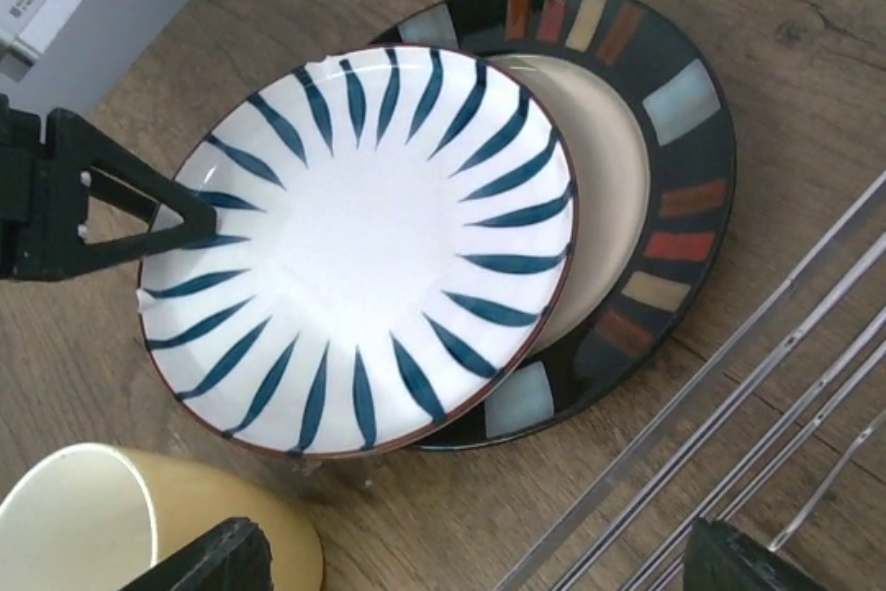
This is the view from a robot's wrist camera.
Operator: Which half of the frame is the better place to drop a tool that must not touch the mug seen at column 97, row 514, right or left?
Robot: right
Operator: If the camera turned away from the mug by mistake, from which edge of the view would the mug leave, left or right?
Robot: left
